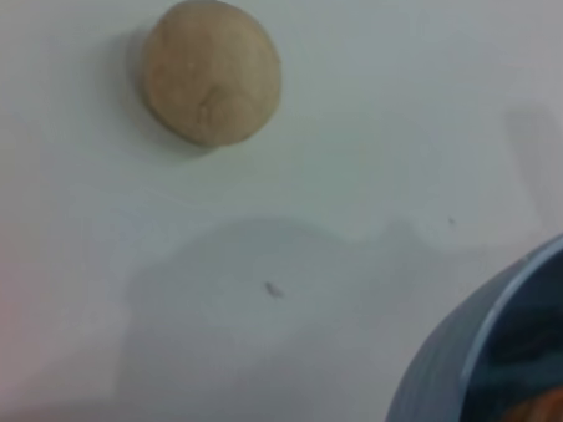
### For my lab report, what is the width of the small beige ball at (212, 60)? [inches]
2.2 in

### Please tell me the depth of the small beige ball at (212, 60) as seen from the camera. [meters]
0.295 m

